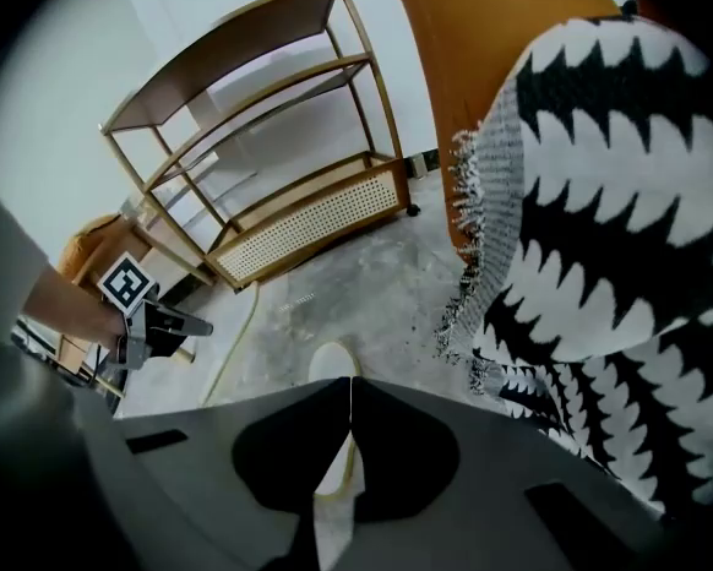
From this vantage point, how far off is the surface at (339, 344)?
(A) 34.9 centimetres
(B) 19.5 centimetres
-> A
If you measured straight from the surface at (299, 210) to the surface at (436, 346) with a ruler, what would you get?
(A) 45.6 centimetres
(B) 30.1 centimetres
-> A
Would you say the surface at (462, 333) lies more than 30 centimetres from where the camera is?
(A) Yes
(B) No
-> B
